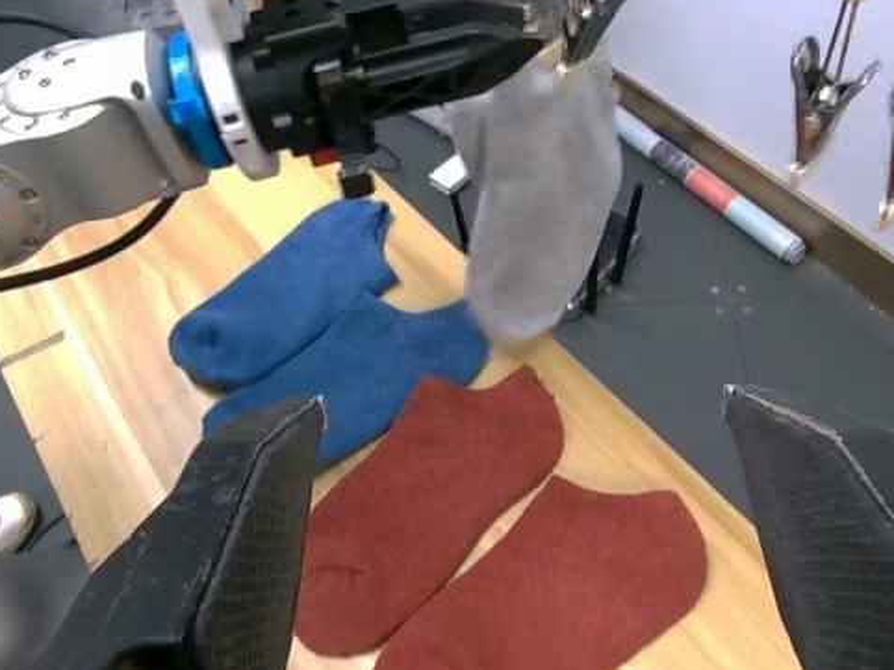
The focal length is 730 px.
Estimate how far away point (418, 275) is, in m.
0.492
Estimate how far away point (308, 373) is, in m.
0.457
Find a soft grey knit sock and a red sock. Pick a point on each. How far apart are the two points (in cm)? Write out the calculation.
Soft grey knit sock: at (535, 140), depth: about 33.2 cm
Red sock: at (466, 451), depth: about 42.0 cm
Gap in the image plane: about 16.0 cm
Depth gap = 42.0 - 33.2 = 8.8 cm
Distance = sqrt(gap in the image plane^2 + depth gap^2) = sqrt(16.0^2 + 8.8^2) = 18.3 cm
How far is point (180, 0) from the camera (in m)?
0.238
